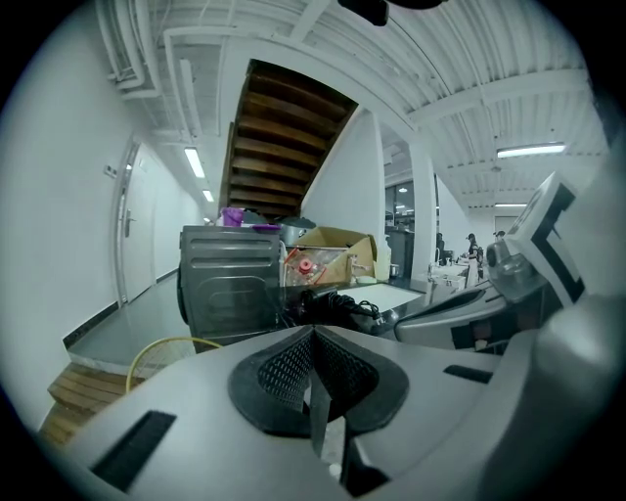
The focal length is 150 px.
Relative to the camera, the dark hair dryer at (335, 304) sits at a depth of 0.426 metres.
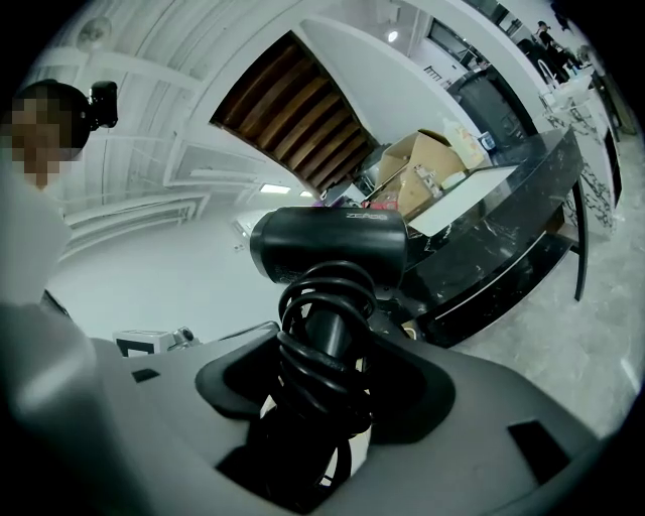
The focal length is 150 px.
Relative to the camera, the dryer at (329, 242) sits at a depth of 0.109 metres.
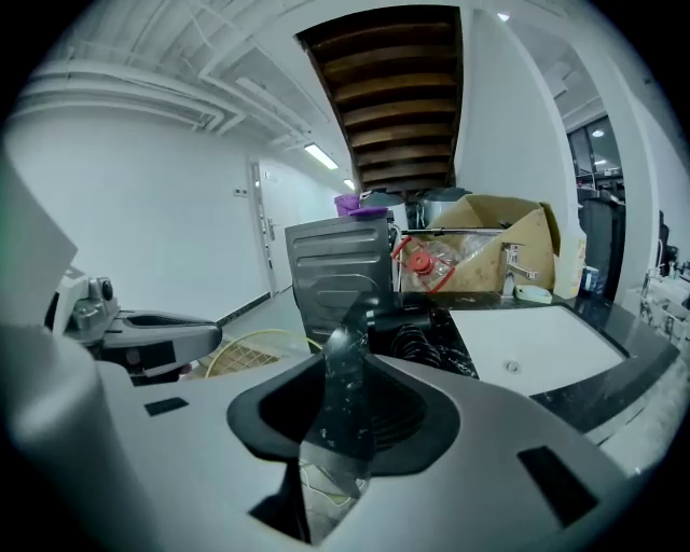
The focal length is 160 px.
Relative to the camera, the hair dryer at (415, 321) sits at a depth of 0.272 metres.
